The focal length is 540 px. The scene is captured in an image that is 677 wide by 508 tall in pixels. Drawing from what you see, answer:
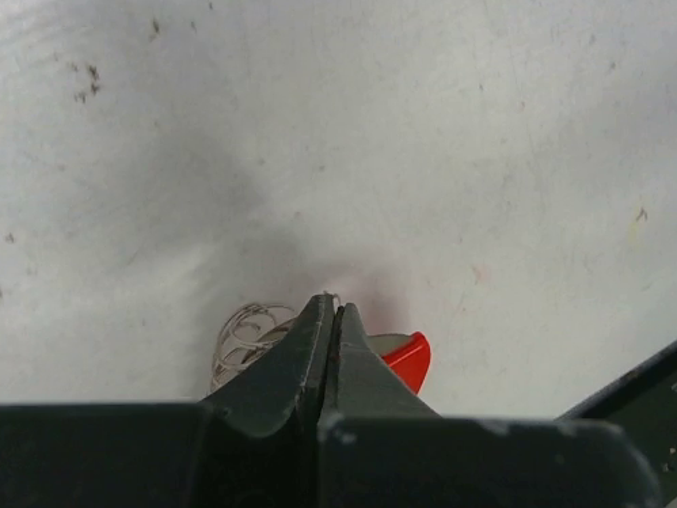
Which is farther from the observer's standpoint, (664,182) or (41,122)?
(664,182)

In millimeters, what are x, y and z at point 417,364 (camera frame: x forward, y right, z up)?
(212, 31, -44)

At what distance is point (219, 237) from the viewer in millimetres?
198

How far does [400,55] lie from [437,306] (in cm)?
11.4

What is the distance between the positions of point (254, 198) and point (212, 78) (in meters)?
0.044

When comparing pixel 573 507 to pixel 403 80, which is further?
pixel 403 80

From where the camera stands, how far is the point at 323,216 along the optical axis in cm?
21.0

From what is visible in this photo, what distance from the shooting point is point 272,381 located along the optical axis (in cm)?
8.8

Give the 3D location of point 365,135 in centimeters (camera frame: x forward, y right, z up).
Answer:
(20.3, 1.0, 4.5)

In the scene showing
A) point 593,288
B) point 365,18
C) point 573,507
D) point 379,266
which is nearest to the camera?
point 573,507

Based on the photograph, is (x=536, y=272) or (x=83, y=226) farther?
(x=536, y=272)

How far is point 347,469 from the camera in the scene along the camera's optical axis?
3.1cm

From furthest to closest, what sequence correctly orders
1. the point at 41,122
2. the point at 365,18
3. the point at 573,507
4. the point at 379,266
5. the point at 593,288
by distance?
the point at 593,288, the point at 379,266, the point at 365,18, the point at 41,122, the point at 573,507

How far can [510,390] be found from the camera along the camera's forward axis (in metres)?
0.291

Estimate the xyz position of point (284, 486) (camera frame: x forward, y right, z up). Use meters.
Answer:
(0.054, -0.005, -0.023)

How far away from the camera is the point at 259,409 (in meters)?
0.075

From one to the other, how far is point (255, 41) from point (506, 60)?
10.2 cm

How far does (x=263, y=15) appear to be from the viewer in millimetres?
174

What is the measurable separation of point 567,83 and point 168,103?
16.6 centimetres

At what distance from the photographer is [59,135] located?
0.166m

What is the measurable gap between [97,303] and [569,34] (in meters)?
0.214

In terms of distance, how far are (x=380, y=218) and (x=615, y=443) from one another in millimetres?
189

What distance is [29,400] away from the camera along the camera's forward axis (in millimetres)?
195
